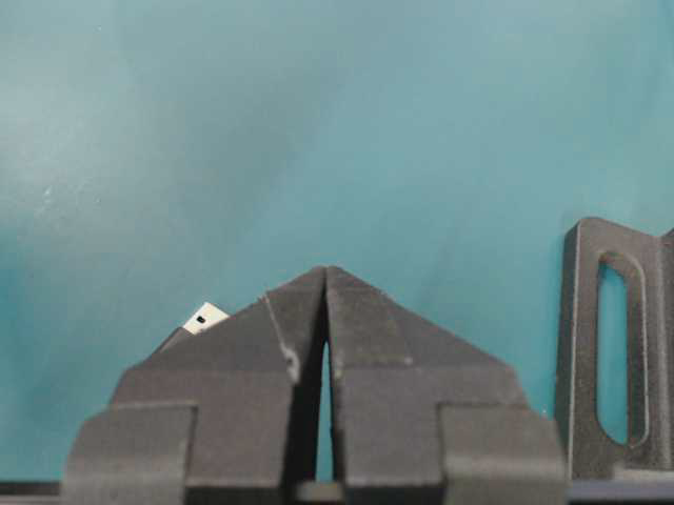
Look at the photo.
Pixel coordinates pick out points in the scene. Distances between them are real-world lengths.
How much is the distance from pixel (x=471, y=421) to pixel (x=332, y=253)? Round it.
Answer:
Somewhere around 15 centimeters.
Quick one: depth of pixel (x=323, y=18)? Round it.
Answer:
About 28 centimeters from the camera.
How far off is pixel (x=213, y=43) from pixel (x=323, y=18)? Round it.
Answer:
approx 5 centimeters
